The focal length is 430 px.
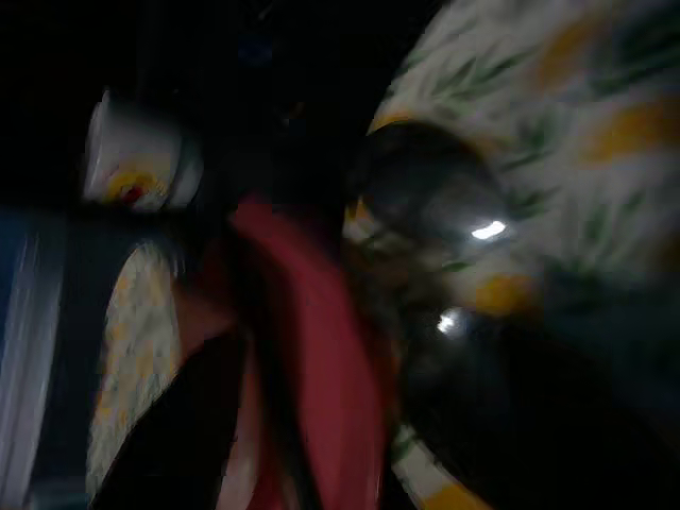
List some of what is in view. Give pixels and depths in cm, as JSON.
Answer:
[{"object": "spoon bowl", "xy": [426, 186], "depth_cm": 13.6}]

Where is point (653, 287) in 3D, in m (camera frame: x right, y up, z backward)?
(0.066, -0.007, -0.090)

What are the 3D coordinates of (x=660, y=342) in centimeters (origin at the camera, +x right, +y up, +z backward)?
(6.5, -1.8, -8.7)

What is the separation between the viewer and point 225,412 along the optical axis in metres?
0.083

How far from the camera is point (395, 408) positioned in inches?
4.91

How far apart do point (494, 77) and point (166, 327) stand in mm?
165

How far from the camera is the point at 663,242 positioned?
8.9 cm

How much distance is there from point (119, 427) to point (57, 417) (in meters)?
0.096

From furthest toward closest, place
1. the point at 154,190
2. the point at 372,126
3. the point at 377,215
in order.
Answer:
the point at 154,190
the point at 372,126
the point at 377,215

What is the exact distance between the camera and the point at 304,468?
6.95 inches

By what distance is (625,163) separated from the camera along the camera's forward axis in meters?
0.097

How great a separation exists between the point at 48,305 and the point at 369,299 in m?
0.249

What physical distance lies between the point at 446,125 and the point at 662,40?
0.057 metres

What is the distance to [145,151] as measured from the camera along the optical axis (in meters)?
0.334

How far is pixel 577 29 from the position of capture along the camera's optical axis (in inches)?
4.32

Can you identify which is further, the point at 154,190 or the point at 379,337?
the point at 154,190

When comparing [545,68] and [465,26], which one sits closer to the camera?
[545,68]

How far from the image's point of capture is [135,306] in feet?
0.785
